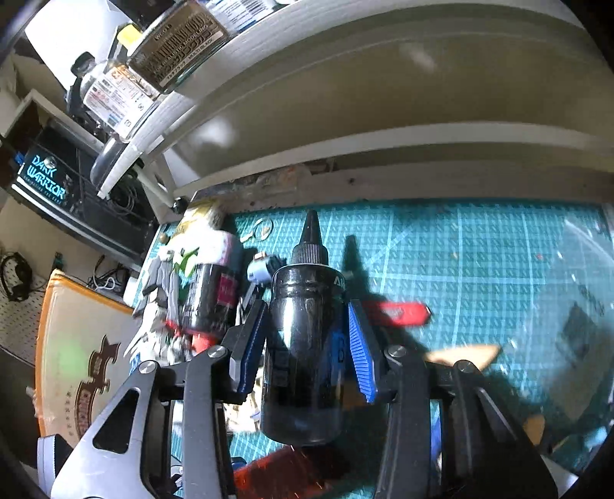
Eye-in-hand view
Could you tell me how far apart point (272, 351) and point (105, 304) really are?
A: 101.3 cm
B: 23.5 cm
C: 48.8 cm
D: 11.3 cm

B

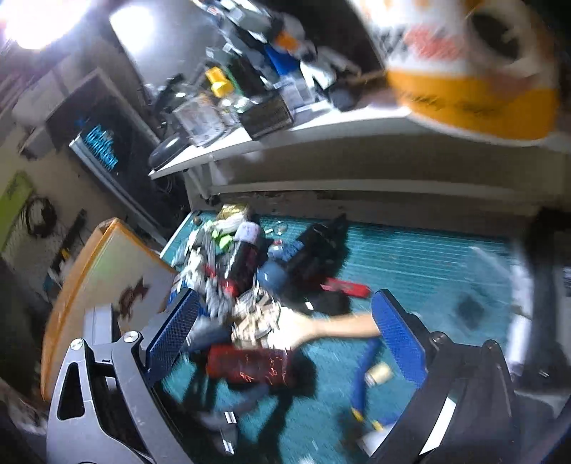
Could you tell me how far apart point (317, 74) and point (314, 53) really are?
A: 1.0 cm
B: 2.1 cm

B

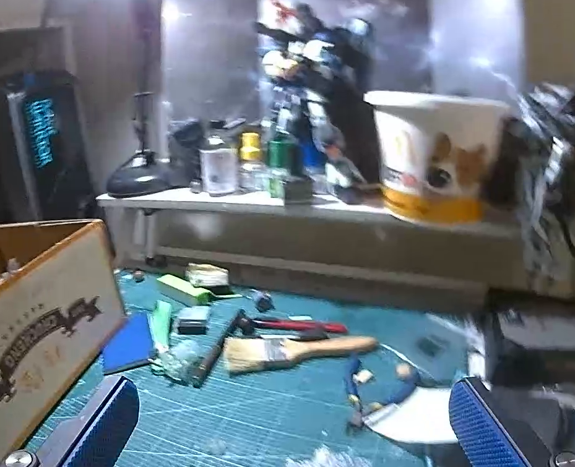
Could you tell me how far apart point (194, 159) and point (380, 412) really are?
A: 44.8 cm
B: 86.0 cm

A

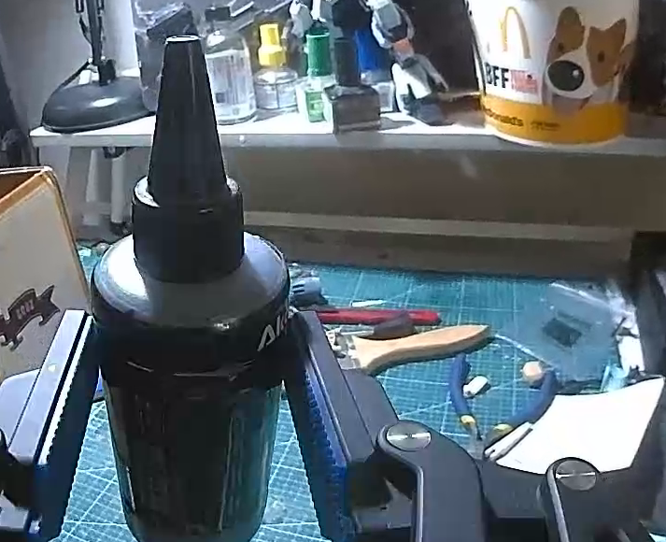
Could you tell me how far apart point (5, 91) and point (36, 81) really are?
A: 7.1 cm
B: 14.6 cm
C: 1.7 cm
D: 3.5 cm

A

